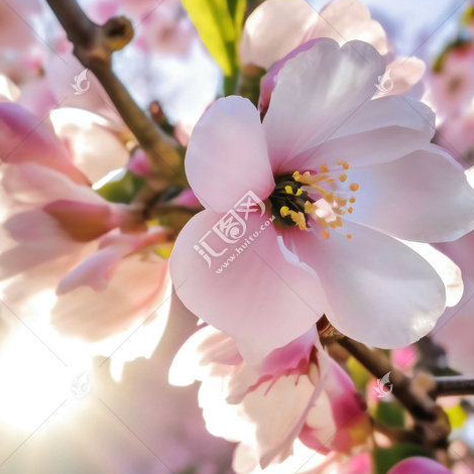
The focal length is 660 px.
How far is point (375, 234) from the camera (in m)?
0.09
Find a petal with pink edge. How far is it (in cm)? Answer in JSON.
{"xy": [246, 288], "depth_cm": 7.6}
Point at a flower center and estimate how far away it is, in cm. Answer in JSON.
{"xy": [315, 198], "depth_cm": 9.8}
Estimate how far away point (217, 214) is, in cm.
7.4
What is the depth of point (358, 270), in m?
0.08
